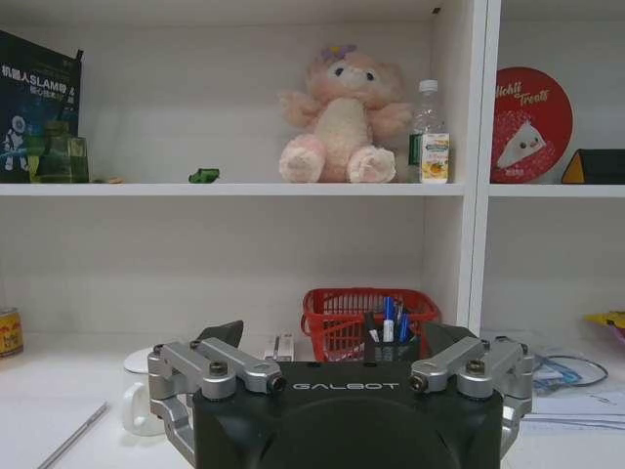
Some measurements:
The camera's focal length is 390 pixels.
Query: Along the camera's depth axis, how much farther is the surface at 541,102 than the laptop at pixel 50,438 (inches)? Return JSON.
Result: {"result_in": 8.5}
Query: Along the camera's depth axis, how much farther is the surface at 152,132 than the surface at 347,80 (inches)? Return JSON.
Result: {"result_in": 5.4}
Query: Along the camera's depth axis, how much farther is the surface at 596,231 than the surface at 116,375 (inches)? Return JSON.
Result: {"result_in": 5.1}
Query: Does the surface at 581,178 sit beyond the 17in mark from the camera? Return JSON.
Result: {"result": true}
